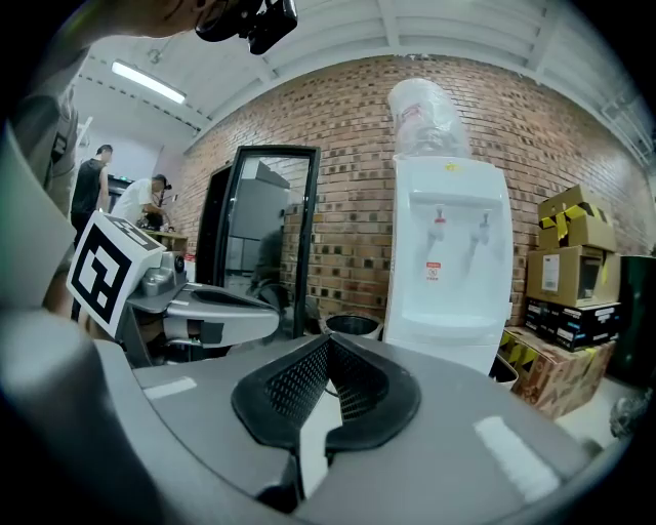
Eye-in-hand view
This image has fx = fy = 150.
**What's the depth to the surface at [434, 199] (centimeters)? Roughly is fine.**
Close to 31cm.

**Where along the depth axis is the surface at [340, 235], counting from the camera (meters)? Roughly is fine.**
Looks like 0.82m.

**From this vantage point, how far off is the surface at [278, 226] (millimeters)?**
621mm, roughly.

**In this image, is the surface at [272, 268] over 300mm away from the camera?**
Yes.

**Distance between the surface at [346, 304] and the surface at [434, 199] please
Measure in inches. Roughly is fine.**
My estimate is 25in.

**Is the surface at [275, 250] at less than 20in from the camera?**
No.

